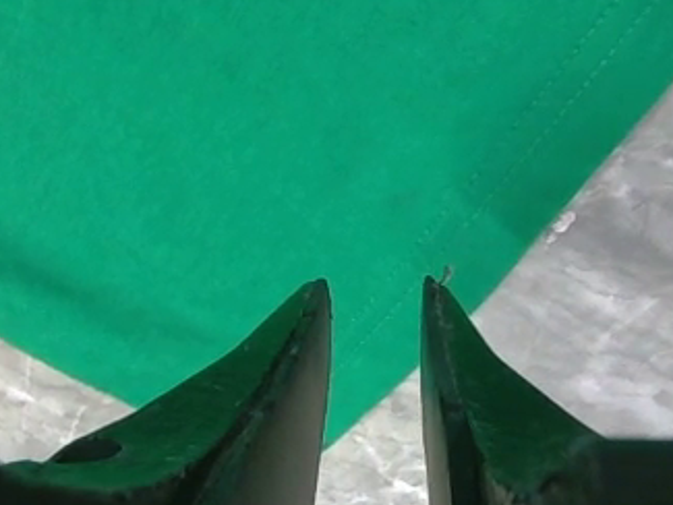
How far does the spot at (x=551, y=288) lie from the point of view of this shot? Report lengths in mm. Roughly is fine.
197
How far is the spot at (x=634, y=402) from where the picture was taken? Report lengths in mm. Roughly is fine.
213
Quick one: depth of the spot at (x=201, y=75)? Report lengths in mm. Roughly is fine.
183
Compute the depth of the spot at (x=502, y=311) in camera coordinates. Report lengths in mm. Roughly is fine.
205
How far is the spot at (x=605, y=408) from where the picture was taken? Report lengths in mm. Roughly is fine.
216
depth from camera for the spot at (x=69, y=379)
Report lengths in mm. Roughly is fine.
256
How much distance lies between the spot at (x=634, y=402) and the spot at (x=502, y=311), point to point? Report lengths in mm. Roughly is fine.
46
